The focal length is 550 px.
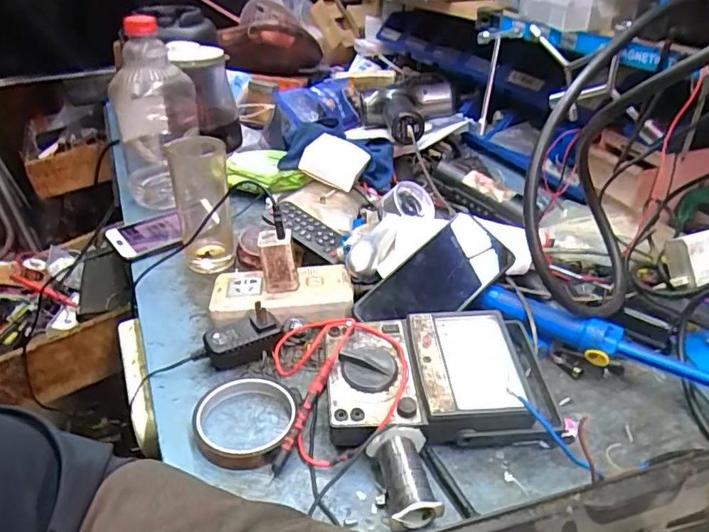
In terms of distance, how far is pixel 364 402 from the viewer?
0.439 metres

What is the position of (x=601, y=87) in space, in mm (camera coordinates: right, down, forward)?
(279, -201, 624)

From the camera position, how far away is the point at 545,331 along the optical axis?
53.4cm

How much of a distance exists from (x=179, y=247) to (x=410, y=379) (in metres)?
0.366

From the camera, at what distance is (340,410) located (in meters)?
0.430

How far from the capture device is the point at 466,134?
94.4cm

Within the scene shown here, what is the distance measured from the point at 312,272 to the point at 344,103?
0.538m

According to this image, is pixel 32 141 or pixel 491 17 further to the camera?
pixel 32 141

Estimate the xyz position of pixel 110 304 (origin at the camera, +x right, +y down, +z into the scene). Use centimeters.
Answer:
(-34.7, 5.5, 76.8)

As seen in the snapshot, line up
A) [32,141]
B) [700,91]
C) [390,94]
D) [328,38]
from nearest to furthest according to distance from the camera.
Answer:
[700,91]
[390,94]
[328,38]
[32,141]

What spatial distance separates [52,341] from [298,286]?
0.387 meters

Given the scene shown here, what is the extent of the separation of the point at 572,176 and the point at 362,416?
1.811 ft

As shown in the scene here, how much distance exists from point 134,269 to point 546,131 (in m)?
0.497

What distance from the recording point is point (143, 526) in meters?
0.298

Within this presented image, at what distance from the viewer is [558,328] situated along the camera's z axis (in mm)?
521

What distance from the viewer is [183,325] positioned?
58.1 cm

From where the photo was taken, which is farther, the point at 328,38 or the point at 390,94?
the point at 328,38

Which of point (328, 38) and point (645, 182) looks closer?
point (645, 182)

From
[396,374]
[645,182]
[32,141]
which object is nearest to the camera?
[396,374]

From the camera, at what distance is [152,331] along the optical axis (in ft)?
1.861

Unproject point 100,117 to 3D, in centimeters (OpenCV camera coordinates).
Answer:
(-62.5, -36.5, 133.1)

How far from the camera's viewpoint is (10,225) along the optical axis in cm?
175.1

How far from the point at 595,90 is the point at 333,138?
0.355 metres
